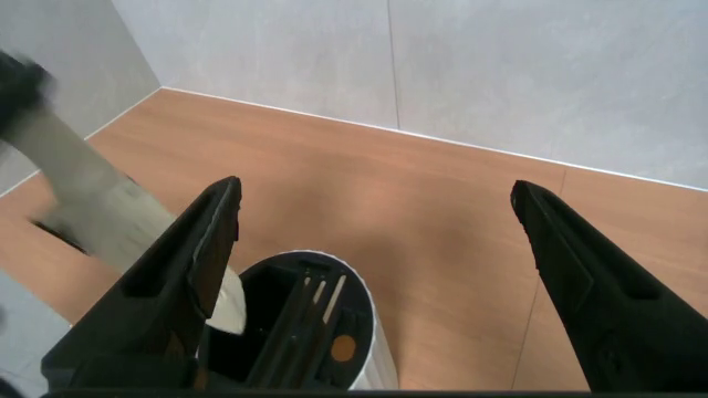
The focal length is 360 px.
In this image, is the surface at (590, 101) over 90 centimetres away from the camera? No.
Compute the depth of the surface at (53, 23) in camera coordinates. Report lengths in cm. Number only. 81.3
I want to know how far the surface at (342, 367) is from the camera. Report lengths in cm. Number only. 26.5
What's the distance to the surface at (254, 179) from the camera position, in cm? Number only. 76.2
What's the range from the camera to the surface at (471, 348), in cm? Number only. 44.4
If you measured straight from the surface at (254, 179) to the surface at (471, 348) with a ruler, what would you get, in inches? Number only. 20.8
